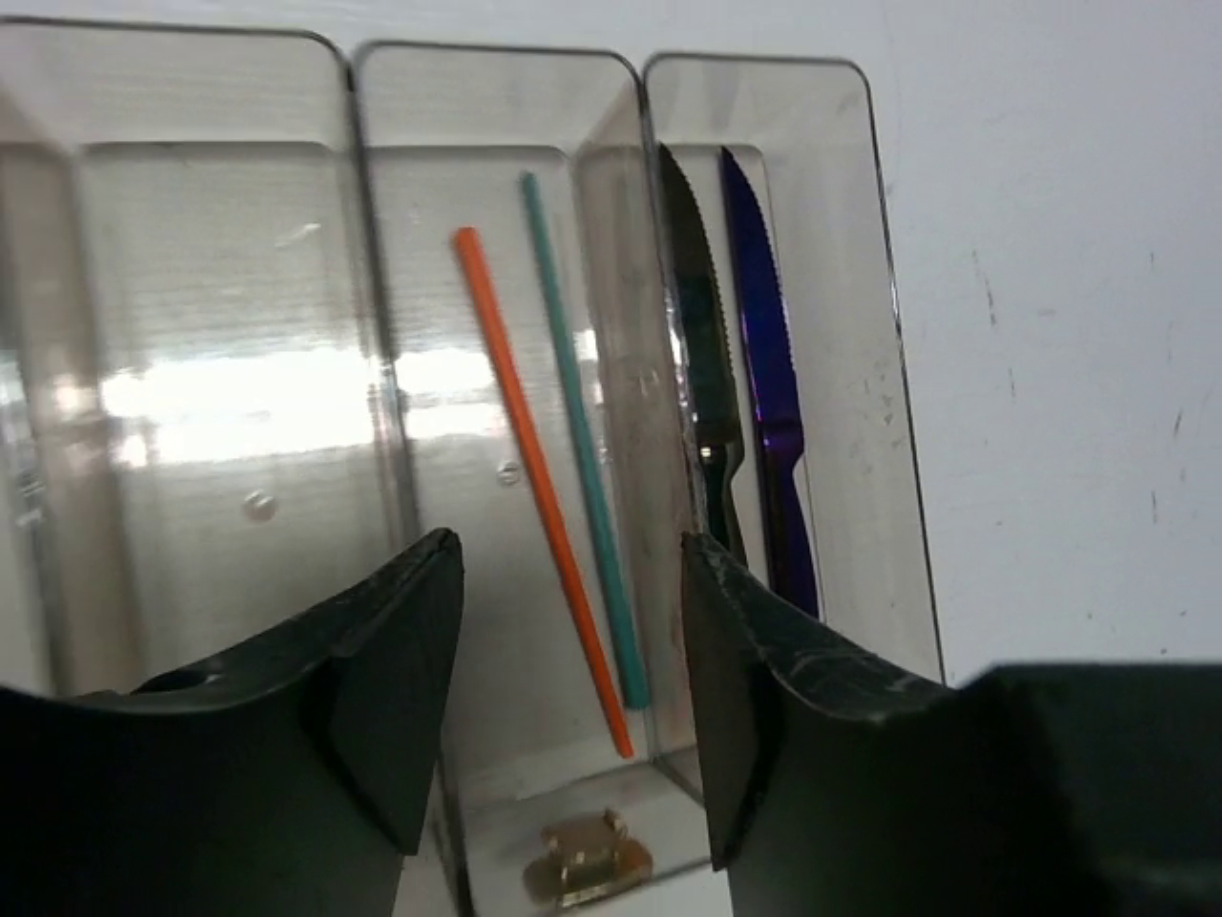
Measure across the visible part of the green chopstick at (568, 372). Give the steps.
True size ≈ 19.1 cm
Edge pixels: (527, 172), (638, 707)
Size in the image = √((638 - 527)² + (707 - 172)²) = 546 px
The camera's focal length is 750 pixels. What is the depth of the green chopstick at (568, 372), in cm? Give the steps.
Distance from the camera = focal length · true size / size in the image = 750 · 19.1 / 546 = 26.2 cm
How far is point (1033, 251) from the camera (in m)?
0.33
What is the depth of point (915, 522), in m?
0.31
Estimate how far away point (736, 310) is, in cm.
28.1
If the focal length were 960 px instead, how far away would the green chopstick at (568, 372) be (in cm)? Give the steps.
Distance from the camera = focal length · true size / size in the image = 960 · 19.1 / 546 = 33.6 cm
